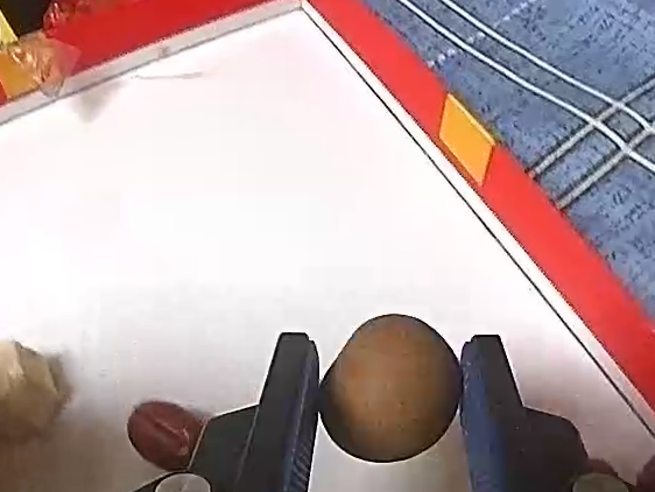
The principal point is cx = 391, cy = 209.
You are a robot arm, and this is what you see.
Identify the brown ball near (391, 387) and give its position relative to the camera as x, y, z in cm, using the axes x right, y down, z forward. 0.1, 3.1, 10.8
